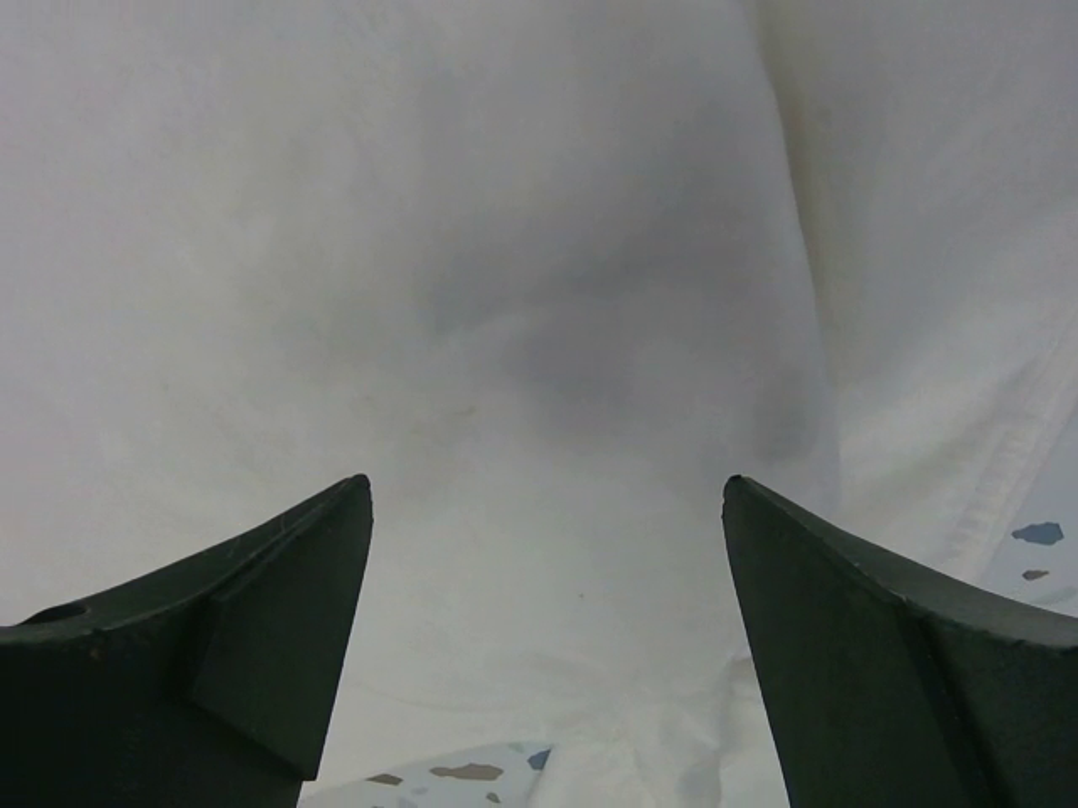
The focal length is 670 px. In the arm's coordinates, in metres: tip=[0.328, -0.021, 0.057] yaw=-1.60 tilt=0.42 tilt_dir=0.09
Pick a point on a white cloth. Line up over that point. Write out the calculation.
White cloth: at (469, 253)
Spot straight below the gripper: (556, 404)
Offset right in the picture ≈ -0.023 m
Offset up in the picture ≈ 0.043 m
Picture right, in the arm's axes = (cos(yaw), sin(yaw)) = (cos(-1.60), sin(-1.60)) = (-0.029, -1.000)
Picture up, in the arm's axes = (-sin(yaw), cos(yaw)) = (1.000, -0.029)
Move = offset right × picture right + offset up × picture up = -0.023 × (-0.029, -1.000) + 0.043 × (1.000, -0.029) = (0.044, 0.022) m
Target = tip + move = (0.328, -0.021) + (0.044, 0.022) = (0.372, 0.001) m
Length of the move = √(0.044² + 0.022²) = 0.049 m
Lined up before moving (within 0.02 m)? 0.049 ≥ 0.02, so no
